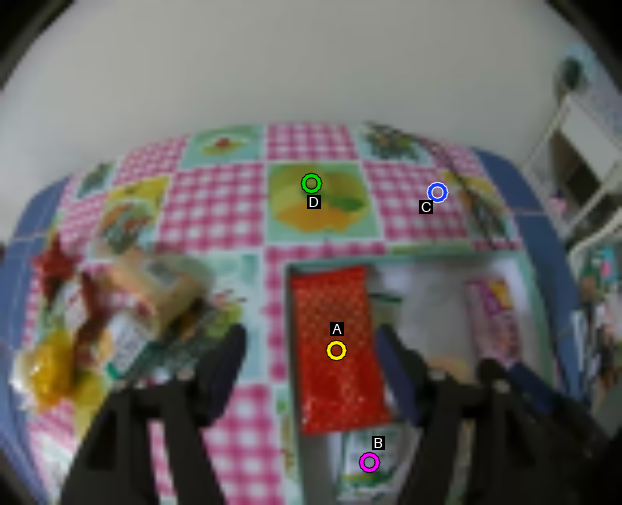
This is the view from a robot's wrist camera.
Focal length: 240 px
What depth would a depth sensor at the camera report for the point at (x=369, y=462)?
123 mm

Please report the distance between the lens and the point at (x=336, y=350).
156 mm

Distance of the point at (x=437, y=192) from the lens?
270 mm

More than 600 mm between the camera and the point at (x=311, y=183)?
no

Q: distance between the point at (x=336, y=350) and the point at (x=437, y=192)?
242 mm

